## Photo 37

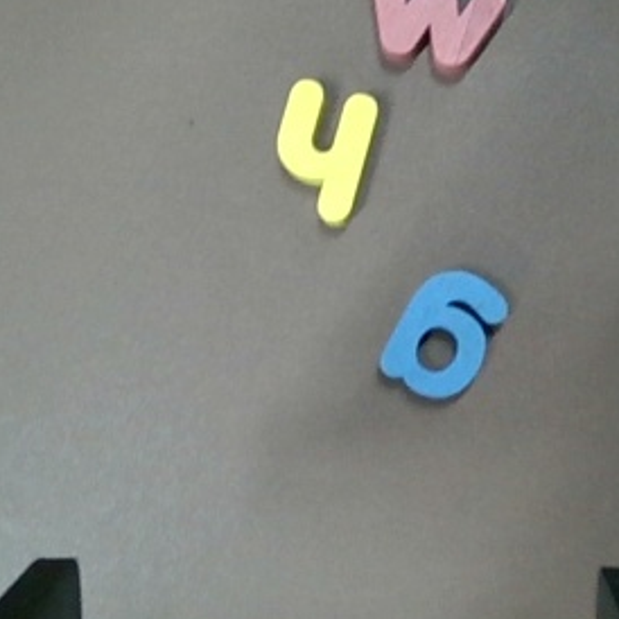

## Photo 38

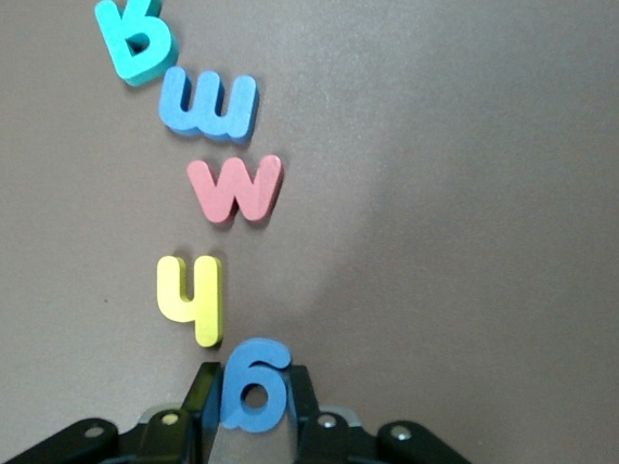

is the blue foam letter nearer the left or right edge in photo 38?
Left.
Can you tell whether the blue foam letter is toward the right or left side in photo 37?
Right.
